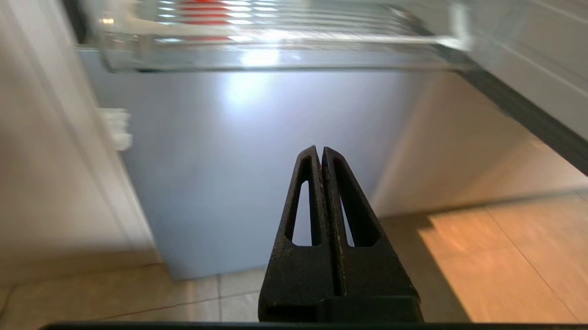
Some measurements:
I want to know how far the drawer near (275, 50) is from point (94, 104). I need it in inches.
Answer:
approx. 13.9 inches
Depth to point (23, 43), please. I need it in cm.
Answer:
approx. 45.7 centimeters
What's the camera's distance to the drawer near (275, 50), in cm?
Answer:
approx. 48.6 centimeters
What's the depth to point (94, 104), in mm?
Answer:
approx. 544 millimeters
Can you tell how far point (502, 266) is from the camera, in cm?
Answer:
approx. 111.1 centimeters
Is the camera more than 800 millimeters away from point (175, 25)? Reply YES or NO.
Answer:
NO
